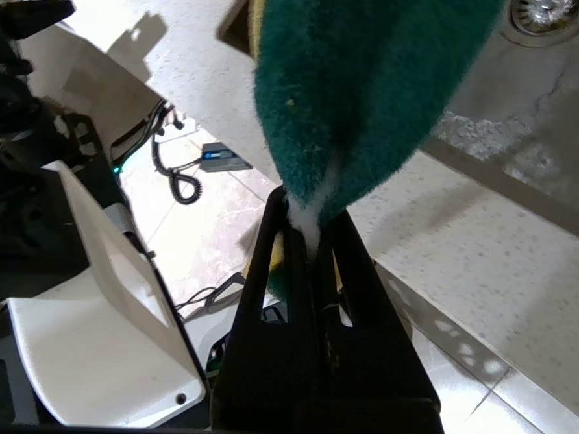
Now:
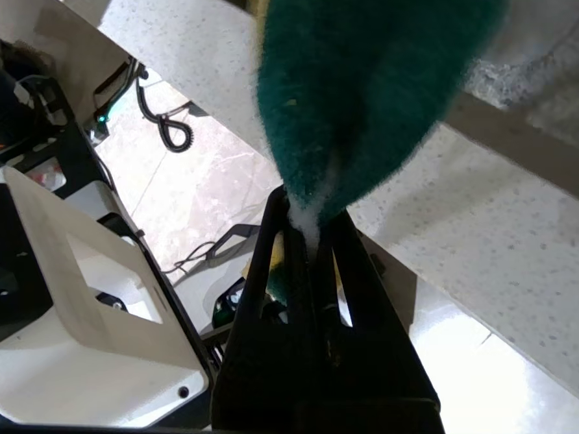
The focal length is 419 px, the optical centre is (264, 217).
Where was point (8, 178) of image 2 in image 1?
[60, 168]
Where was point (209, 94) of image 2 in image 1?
[227, 128]
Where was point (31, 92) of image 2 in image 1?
[68, 125]
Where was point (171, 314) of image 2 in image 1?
[175, 325]
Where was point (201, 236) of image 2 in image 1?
[201, 285]
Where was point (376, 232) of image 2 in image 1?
[366, 243]
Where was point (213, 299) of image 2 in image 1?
[209, 345]
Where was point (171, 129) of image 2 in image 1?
[181, 182]
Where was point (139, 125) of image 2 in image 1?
[150, 178]
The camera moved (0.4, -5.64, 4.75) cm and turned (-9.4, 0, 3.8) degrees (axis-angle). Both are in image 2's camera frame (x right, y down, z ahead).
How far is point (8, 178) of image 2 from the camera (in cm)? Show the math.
In image 1: (60, 168)
Lens distortion: small
Corrected for the turn = (60, 168) rotated by (9.4, 0, -3.8) degrees = (49, 111)
Disparity in y = 111 - 178 = -67 px
Pixels from centre = 111 - 217 = -106 px
Depth = (focal length * move down - pixels from centre * move ahead) / disparity = (419 * (-5.64) - (-106) * 4.75) / (-67) = (-2363.16 - (-503.5)) / (-67) = -1859.66 / (-67) = 27.8 cm
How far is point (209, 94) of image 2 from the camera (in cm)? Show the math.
In image 1: (227, 128)
Lens distortion: small
Corrected for the turn = (227, 128) rotated by (9.4, 0, -3.8) degrees = (217, 56)
Disparity in y = 56 - 94 = -38 px
Pixels from centre = 56 - 217 = -161 px
Depth = (focal length * move down - pixels from centre * move ahead) / disparity = (419 * (-5.64) - (-161) * 4.75) / (-38) = (-2363.16 - (-764.75)) / (-38) = -1598.41 / (-38) = 42.1 cm
